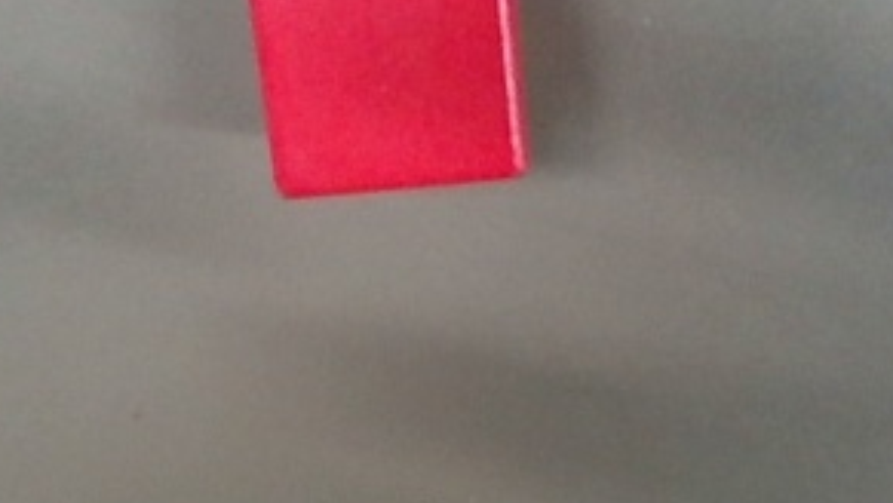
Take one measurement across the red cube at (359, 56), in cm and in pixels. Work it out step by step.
Physical size ≈ 4.9 cm
Endpoints: (258, 66), (518, 41)
Size in the image = sqrt((518 - 258)^2 + (66 - 41)^2) = 261 px
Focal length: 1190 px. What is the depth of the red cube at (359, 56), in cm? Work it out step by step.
Distance from the camera = focal length * physical size / size in the image = 1190 * 4.9 / 261 = 22.3 cm
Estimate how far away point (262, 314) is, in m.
0.290
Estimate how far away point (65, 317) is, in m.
0.291
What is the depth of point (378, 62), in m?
0.225
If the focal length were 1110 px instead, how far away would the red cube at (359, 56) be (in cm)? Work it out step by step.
Distance from the camera = focal length * physical size / size in the image = 1110 * 4.9 / 261 = 20.8 cm
